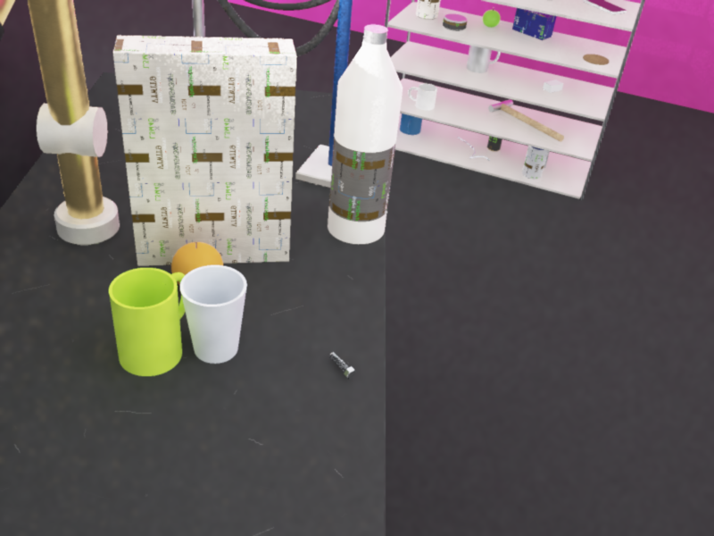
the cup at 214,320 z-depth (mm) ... 847
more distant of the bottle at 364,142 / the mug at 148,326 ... bottle
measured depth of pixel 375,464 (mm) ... 802
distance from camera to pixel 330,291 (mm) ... 1027
